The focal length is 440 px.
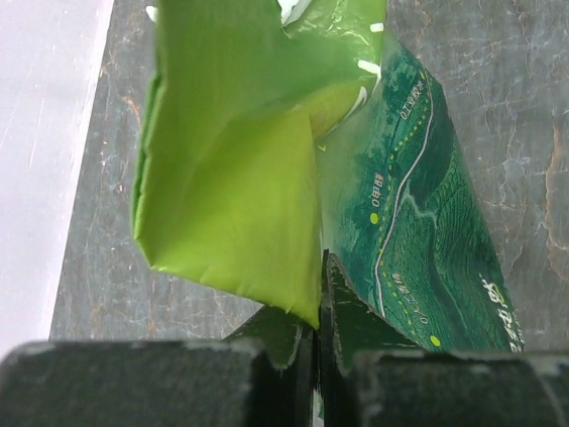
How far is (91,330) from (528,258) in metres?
0.48

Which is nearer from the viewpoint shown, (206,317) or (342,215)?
(342,215)

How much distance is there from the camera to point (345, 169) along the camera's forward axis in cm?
16.1

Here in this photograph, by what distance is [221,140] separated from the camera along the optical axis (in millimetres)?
102

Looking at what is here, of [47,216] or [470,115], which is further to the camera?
[47,216]

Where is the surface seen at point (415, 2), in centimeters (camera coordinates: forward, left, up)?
(34.1, -10.6, 17.1)

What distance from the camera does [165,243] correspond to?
0.291 ft

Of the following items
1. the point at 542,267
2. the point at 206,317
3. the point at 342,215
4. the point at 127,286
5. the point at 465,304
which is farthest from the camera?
the point at 127,286

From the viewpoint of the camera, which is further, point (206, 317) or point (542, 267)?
point (206, 317)

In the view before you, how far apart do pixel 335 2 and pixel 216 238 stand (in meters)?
0.10

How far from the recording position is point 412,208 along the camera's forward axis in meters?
0.20

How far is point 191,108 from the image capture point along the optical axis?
0.09 m

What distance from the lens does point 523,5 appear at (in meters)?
0.29

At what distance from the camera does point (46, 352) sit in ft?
0.12

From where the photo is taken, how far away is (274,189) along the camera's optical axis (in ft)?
0.34

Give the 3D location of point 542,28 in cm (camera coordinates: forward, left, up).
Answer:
(28.7, -18.1, 13.0)

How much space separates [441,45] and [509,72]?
5.7cm

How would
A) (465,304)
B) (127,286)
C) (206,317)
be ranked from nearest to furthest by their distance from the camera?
1. (465,304)
2. (206,317)
3. (127,286)

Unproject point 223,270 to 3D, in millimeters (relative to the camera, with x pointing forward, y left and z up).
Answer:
(92, 12, -12)

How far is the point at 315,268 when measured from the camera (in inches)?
4.30

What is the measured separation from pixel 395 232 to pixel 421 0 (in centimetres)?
24.4

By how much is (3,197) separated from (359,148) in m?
0.50

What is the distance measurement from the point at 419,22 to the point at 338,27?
8.97 inches
